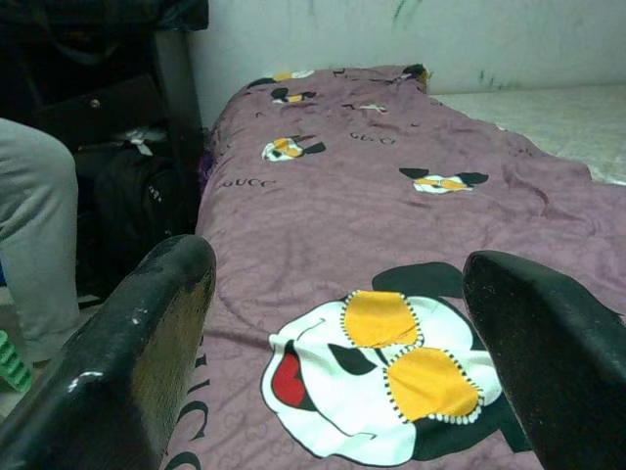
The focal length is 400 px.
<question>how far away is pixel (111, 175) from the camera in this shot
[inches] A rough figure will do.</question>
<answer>~35 in.</answer>
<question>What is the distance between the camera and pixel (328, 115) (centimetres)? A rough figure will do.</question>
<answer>~101 cm.</answer>
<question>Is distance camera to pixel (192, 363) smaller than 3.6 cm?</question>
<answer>No.</answer>
